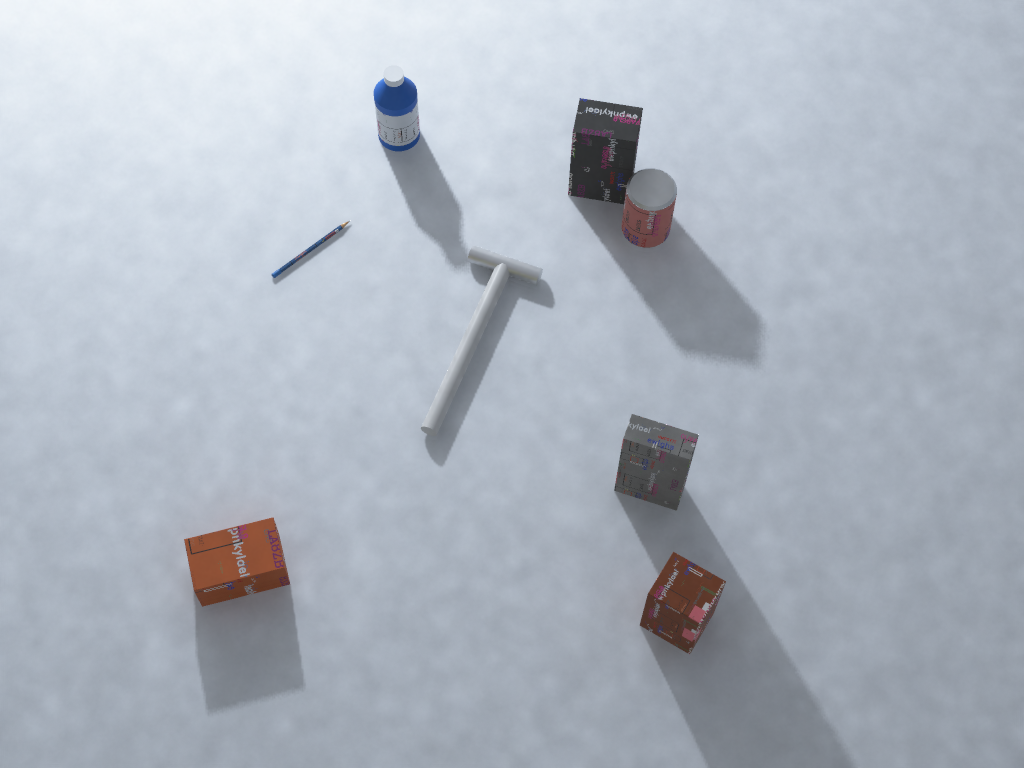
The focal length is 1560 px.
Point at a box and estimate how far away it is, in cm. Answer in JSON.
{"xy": [236, 562], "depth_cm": 204.9}
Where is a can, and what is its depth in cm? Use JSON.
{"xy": [648, 207], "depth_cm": 225.5}
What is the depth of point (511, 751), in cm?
200.5
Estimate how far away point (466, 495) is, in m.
2.166
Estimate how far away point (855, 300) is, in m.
2.314
